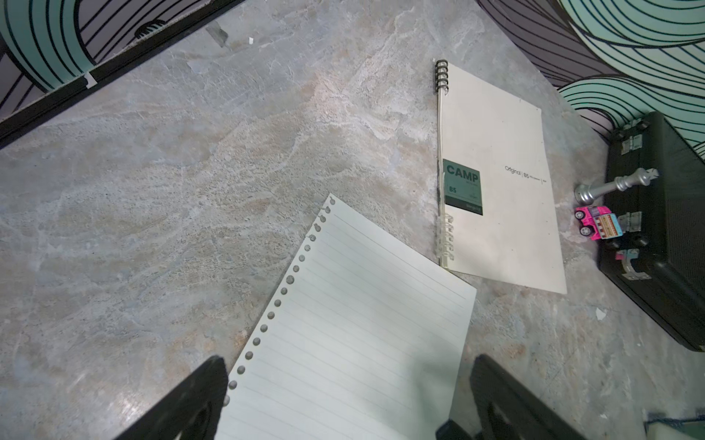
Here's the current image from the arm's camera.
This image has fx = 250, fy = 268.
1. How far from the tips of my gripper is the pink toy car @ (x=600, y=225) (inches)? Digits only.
16.6
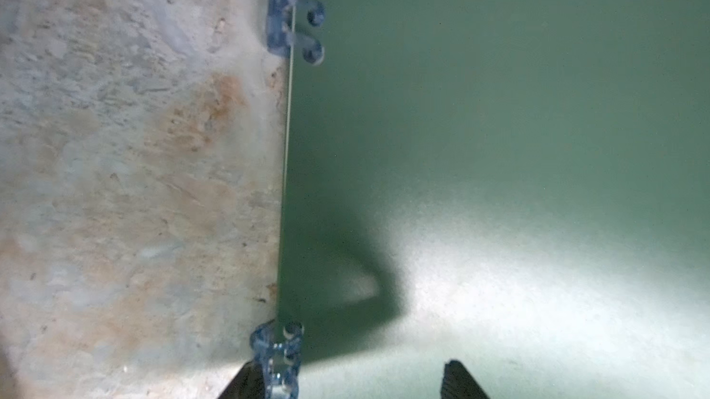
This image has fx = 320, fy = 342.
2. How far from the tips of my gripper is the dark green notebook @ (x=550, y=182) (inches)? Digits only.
3.4
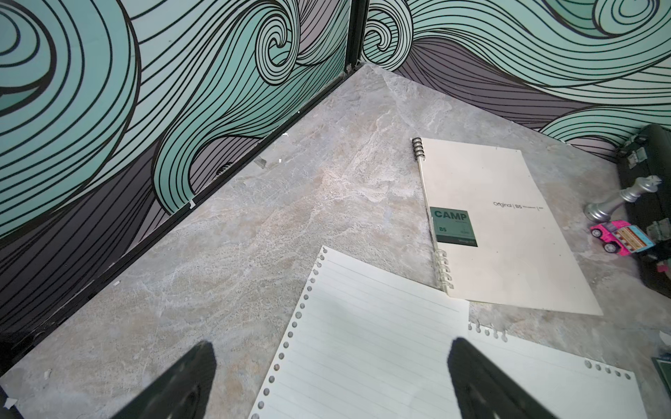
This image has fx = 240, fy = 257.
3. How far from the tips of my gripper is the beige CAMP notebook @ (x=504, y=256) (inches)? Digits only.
12.0
